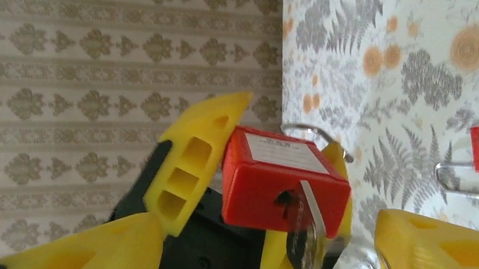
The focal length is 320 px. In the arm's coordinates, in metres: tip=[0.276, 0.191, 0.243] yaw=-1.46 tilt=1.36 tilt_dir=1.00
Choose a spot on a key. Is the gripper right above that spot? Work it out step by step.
Key: at (305, 235)
Going straight down, the gripper lands at: (298, 224)
Error right in the image ~ 0.004 m
Error up in the image ~ -0.002 m
Image right, in the arm's axes = (cos(yaw), sin(yaw)) = (cos(-1.46), sin(-1.46)) = (0.111, -0.994)
Image up, in the arm's axes = (-sin(yaw), cos(yaw)) = (0.994, 0.111)
Move = error right * image right + error up * image up = 0.004 * (0.111, -0.994) + (-0.002) * (0.994, 0.111) = (-0.002, -0.004) m
Goal = tip + move = (0.276, 0.191) + (-0.002, -0.004) = (0.274, 0.187) m
Length of the move = sqrt((-0.002)**2 + (-0.004)**2) = 0.004 m
Lined up (within 0.02 m)? 0.004 < 0.02, so yes
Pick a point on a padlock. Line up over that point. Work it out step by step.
Padlock: at (282, 182)
Going straight down, the gripper lands at: (298, 224)
Error right in the image ~ -0.001 m
Error up in the image ~ 0.012 m
Image right, in the arm's axes = (cos(yaw), sin(yaw)) = (cos(-1.46), sin(-1.46)) = (0.111, -0.994)
Image up, in the arm's axes = (-sin(yaw), cos(yaw)) = (0.994, 0.111)
Move = error right * image right + error up * image up = -0.001 * (0.111, -0.994) + 0.012 * (0.994, 0.111) = (0.012, 0.002) m
Goal = tip + move = (0.276, 0.191) + (0.012, 0.002) = (0.288, 0.193) m
Length of the move = sqrt(0.012**2 + 0.002**2) = 0.012 m
Lined up before moving (within 0.02 m)? 0.012 < 0.02, so yes
